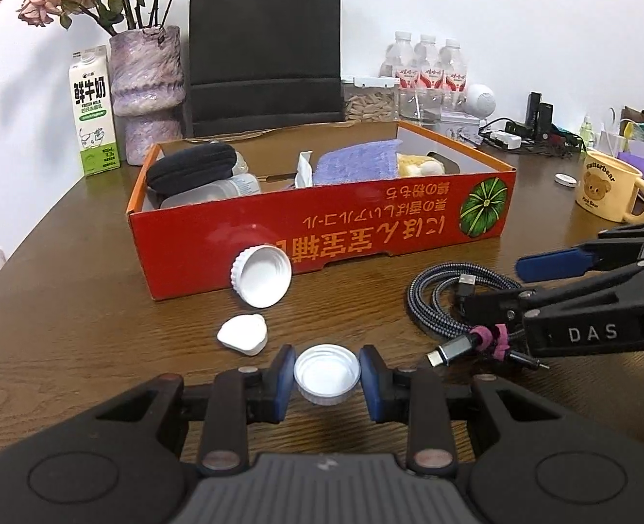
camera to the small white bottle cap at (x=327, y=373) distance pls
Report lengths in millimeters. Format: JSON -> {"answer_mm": 142}
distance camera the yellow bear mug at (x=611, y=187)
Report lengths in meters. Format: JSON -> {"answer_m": 0.363}
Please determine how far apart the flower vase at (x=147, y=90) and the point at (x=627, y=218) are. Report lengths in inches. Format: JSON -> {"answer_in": 29.2}
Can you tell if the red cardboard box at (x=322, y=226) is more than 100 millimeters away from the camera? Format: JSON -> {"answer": true}
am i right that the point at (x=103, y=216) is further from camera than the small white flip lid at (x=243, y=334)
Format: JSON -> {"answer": true}
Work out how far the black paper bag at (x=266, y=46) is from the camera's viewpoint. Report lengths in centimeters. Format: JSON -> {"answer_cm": 51.1}
